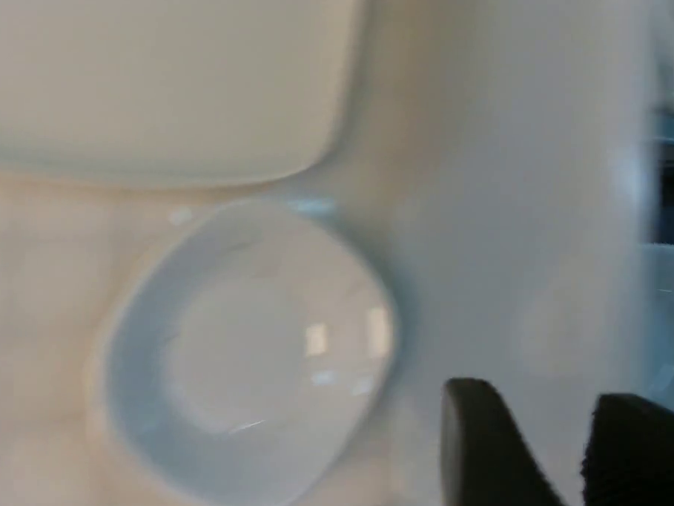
Check which of the spot at (244, 358) and the spot at (673, 285) is farther from the camera.
Answer: The spot at (673, 285).
depth from camera for the spot at (414, 237)
Report lengths in millimetres.
Answer: ~353 mm.
What's the distance to the spot at (589, 199) from the camera position? Report lengths in millimetres.
Answer: ~258 mm.
Depth to the spot at (244, 26), please. Report lengths in millimetres.
Answer: ~342 mm.
For the spot at (567, 371) and the spot at (70, 148), which is farther from the camera?
Answer: The spot at (70, 148).
What distance separates the spot at (244, 358) from the spot at (414, 237)? Report lengths in millimetres.
Answer: ~109 mm.
How far is the spot at (673, 285) away from the spot at (567, 371)? Report lengths in millimetres.
Answer: ~215 mm.
